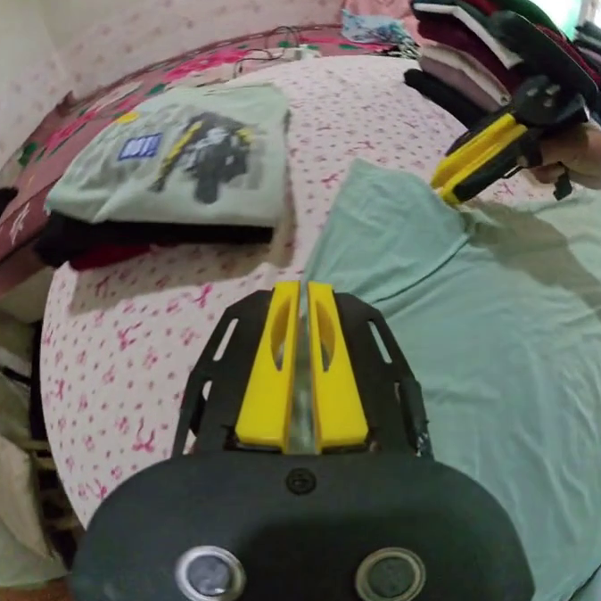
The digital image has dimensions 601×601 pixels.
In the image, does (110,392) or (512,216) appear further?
(512,216)

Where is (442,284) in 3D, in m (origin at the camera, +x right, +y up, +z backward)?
(0.145, 0.015, -0.231)

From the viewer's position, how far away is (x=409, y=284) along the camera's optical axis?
0.762 feet

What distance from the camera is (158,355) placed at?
233 mm

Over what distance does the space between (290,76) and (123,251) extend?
63.6cm

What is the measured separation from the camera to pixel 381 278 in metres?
0.238

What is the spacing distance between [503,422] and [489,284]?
14.4cm

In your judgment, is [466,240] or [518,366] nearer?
[518,366]

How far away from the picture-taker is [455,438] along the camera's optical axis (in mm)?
173

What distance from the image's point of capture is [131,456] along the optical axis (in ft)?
0.626

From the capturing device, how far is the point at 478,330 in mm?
208

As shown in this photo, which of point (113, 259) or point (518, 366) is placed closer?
point (518, 366)

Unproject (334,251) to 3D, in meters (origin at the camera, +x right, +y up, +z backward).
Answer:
(0.036, 0.051, -0.256)

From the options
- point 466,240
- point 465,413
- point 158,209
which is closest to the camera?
point 465,413

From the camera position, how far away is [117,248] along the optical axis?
0.249 meters

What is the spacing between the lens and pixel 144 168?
0.198m

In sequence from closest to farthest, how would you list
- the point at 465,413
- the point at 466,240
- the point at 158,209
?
the point at 465,413
the point at 158,209
the point at 466,240

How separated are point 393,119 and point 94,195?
49.3 centimetres

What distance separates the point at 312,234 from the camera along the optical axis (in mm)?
277

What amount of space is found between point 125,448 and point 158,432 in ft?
0.163

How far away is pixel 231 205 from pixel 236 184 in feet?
0.075

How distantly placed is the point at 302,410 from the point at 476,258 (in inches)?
9.63

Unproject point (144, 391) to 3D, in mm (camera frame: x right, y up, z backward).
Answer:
(-159, -94, -219)
